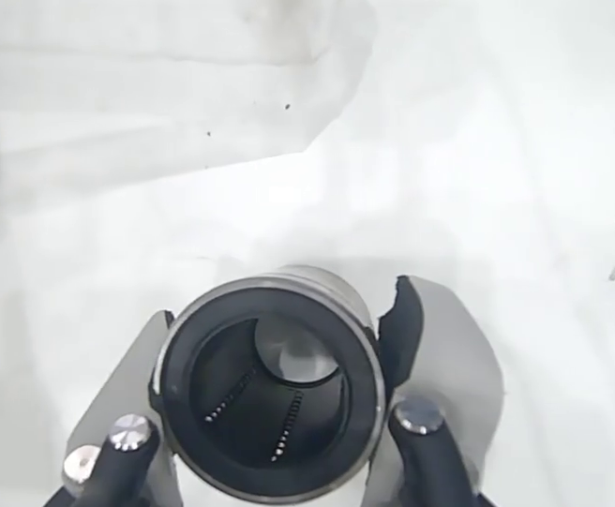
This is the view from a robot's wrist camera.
depth at the short metal sleeve at 273,403 (cm): 11
lens-to-spot at 97,130 distance (cm): 17
depth reading for the spot at 413,315 (cm): 10
distant one of the spot at 315,12, the spot at 252,492: spot at 315,12
the spot at 511,203 depth (from camera) (cm): 15
distance the short metal sleeve at 273,403 to the spot at 252,492 (cm): 3
the spot at 593,34 depth estimate (cm): 15
the spot at 556,433 camera range (cm): 15
